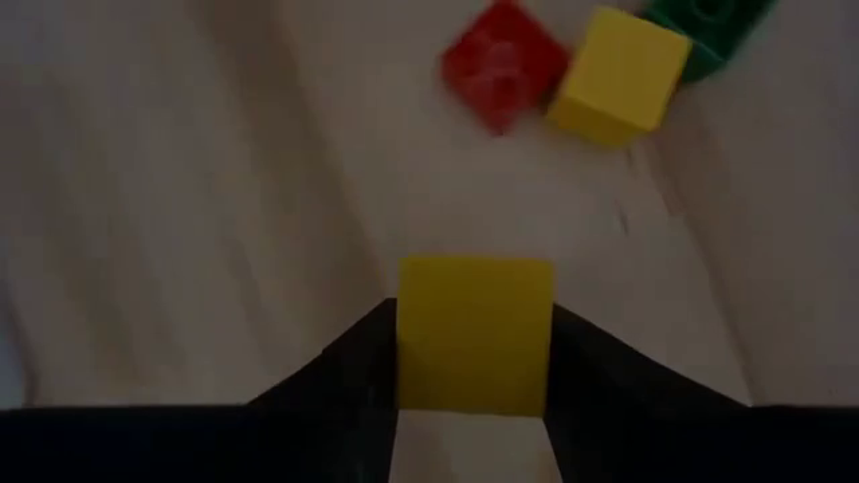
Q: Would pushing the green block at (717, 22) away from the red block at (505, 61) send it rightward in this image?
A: Yes
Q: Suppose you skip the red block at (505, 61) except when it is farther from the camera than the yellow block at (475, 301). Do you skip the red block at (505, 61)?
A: No
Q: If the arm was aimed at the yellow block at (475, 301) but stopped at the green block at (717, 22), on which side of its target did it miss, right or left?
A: Right
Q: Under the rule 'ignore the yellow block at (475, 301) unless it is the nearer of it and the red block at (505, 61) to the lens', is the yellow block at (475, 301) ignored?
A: No
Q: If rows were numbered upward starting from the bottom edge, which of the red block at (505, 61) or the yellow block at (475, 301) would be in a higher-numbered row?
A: The red block
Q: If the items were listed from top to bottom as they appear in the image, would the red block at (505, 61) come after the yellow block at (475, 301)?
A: No
